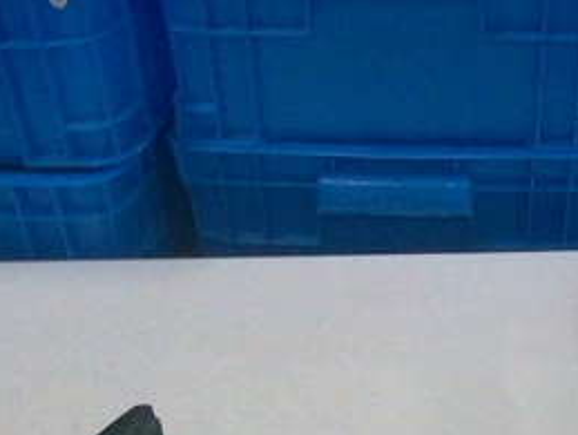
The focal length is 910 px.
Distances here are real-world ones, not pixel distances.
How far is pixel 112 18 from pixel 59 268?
16.3 centimetres

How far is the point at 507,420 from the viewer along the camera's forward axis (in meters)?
0.447

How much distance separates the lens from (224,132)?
24.75 inches

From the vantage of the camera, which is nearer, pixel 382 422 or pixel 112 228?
pixel 382 422

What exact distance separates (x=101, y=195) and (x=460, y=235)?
24.1 centimetres

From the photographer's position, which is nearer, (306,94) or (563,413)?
(563,413)

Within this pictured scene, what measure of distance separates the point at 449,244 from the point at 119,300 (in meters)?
0.226

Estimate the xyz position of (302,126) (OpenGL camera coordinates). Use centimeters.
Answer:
(1.0, 6.2, -61.8)

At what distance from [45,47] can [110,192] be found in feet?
0.323

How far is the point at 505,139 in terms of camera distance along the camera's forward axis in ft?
1.957

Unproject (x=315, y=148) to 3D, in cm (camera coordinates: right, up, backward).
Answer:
(1.9, 4.7, -62.1)

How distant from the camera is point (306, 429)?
0.462 metres

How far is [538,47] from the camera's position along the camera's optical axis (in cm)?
55.7

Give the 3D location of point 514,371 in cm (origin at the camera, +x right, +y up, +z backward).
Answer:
(12.1, -8.4, -47.9)

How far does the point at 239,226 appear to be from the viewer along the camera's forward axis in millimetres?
668

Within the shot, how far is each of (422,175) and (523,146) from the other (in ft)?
0.234

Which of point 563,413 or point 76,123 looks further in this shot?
point 76,123

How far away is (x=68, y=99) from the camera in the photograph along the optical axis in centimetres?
58.3

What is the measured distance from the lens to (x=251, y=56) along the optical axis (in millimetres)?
595

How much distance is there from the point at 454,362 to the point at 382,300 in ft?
0.238

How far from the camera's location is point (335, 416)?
467 millimetres
